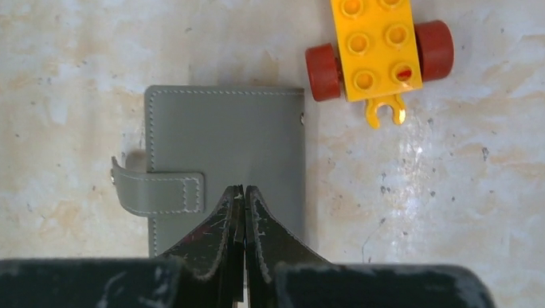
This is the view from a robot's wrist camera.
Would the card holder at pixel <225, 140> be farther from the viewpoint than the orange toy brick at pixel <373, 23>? yes
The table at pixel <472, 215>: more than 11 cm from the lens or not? yes
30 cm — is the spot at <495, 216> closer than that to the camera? yes
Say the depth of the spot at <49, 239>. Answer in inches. Estimated at 8.9 in.
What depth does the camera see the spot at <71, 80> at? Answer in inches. About 8.0 in from the camera.
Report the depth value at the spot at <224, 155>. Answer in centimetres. Looks like 18.1 cm.
